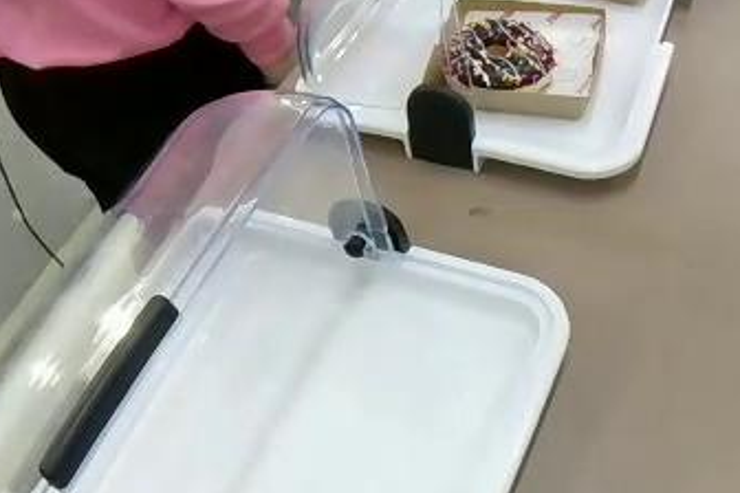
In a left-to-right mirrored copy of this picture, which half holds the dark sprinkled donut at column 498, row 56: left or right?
left
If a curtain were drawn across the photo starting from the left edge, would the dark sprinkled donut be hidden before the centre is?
no
